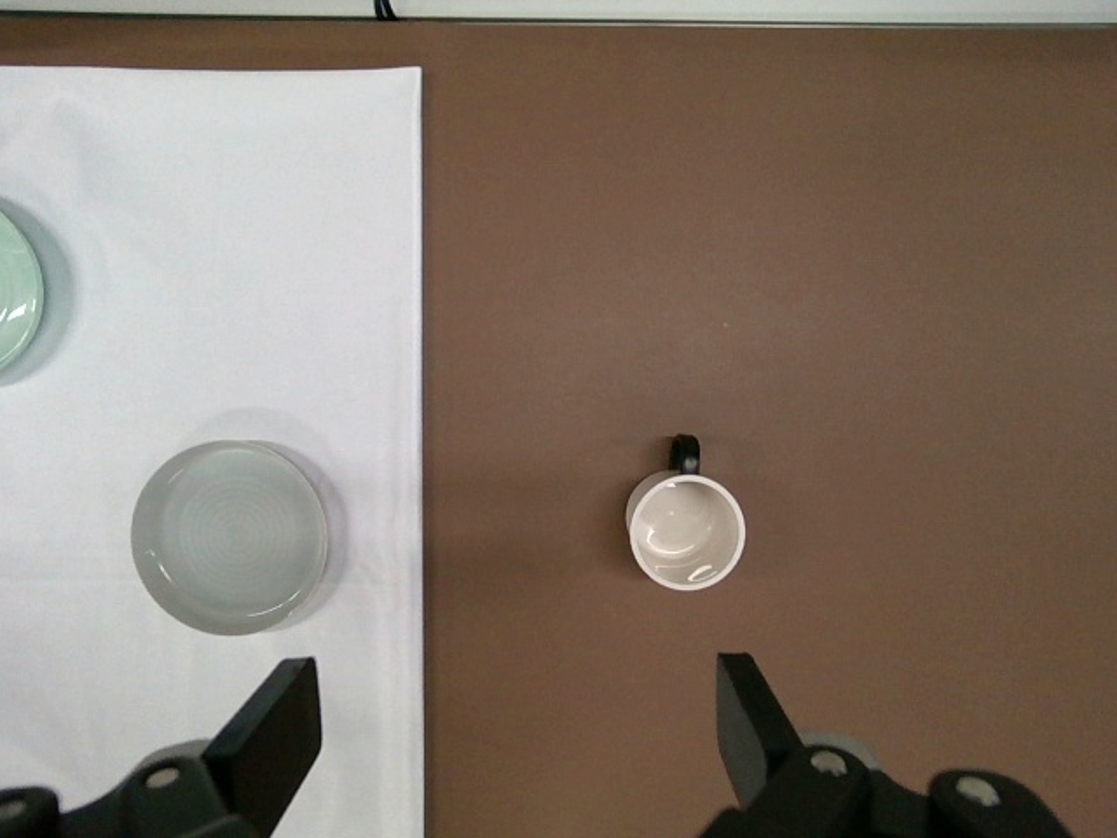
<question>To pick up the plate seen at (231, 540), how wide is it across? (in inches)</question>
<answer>7 inches</answer>
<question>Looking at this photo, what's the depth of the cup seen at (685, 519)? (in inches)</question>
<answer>25 inches</answer>
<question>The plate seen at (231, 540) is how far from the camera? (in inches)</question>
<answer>25 inches</answer>
